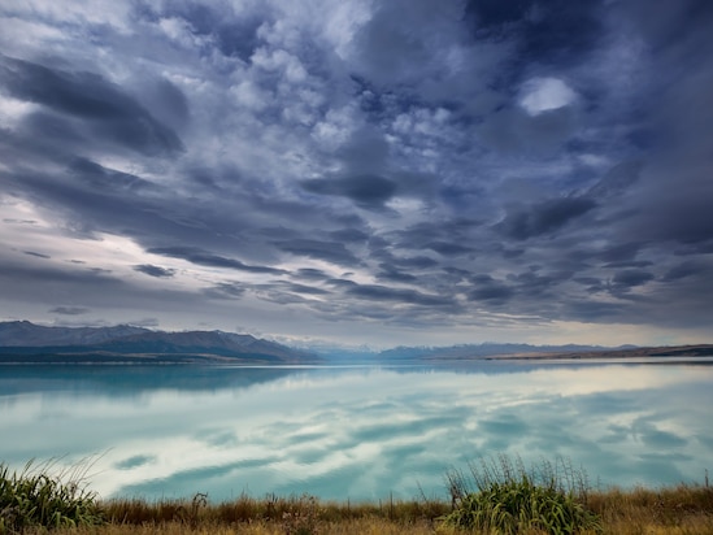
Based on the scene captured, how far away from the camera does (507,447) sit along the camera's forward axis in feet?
90.4

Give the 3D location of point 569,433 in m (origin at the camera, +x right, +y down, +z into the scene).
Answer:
(15.74, 12.42, 32.03)

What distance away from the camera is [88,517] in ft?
27.1

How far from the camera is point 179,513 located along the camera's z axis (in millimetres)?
10016

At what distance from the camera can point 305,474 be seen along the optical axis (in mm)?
22400

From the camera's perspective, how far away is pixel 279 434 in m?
33.1

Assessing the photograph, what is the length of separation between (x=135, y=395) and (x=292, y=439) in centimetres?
4047

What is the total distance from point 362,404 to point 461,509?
4292cm

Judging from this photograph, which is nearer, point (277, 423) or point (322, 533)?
point (322, 533)

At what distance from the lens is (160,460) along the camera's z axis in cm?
2554

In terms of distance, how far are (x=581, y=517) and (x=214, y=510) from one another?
27.2 ft

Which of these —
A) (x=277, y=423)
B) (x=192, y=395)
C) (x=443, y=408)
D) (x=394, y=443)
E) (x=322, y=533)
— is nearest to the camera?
(x=322, y=533)

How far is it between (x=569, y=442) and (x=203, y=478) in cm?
2350

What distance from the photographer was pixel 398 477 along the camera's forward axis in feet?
71.7

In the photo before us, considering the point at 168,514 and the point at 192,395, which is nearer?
the point at 168,514

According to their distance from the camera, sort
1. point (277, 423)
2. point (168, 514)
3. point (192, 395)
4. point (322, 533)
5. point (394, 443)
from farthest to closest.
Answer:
point (192, 395) > point (277, 423) > point (394, 443) > point (168, 514) > point (322, 533)

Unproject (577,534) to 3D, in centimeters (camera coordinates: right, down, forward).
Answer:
(398, 486, 781)

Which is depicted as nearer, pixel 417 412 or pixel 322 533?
pixel 322 533

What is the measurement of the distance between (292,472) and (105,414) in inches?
1184

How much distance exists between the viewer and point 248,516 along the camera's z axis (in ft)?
33.9

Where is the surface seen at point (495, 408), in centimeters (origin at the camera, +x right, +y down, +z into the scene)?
(1428, 1476, 4437)

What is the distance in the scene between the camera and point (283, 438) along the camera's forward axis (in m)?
31.6

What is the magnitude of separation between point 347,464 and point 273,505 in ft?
47.8
